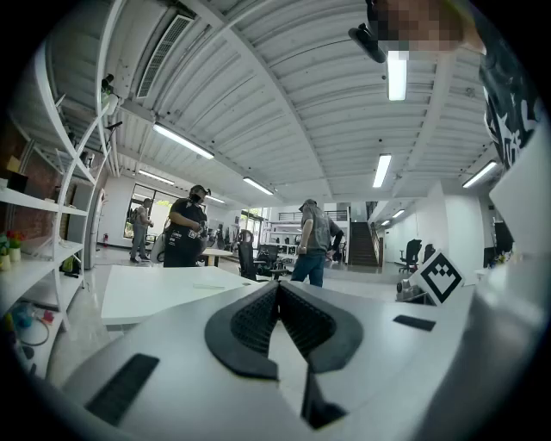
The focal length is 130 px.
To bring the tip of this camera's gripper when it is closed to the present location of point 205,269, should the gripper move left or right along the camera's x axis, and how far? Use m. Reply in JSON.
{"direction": "left", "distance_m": 0.599}

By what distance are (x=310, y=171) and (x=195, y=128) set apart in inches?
108.64

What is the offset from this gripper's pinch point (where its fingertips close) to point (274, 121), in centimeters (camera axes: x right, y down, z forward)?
(-3.8, -163.9, 172.2)

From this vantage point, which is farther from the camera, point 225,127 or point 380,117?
point 225,127

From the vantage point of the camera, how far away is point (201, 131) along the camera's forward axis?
2003mm

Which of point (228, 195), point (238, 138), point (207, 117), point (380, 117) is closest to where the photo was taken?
point (380, 117)

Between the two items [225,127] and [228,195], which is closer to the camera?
[225,127]

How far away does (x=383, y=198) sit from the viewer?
346.3 centimetres

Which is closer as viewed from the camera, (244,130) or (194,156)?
(244,130)

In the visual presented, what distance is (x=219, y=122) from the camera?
6.053 feet

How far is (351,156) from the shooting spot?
2.35 metres

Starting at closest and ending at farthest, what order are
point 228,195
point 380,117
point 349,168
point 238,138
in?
point 380,117, point 238,138, point 349,168, point 228,195

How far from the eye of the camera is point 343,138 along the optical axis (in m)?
1.95

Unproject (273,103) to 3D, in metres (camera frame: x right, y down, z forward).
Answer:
(-0.039, -1.653, 1.501)

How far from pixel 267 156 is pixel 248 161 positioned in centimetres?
53.5

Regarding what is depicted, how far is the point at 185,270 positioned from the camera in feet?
2.68

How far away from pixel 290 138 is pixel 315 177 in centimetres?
148.5

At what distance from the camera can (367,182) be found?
3.19m

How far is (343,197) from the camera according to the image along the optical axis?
4083 millimetres

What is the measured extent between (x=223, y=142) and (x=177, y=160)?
1.70 m

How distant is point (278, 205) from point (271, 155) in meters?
2.42

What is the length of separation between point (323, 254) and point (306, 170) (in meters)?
2.34

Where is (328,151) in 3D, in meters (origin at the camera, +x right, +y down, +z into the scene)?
(1.061, -1.368, 2.346)

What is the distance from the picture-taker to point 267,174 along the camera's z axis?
3551 mm

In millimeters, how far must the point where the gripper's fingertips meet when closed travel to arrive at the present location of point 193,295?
630

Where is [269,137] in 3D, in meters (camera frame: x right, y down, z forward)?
(-0.131, -1.521, 2.189)

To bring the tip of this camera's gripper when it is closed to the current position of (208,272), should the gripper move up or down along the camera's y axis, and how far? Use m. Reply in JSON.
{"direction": "down", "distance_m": 0.364}
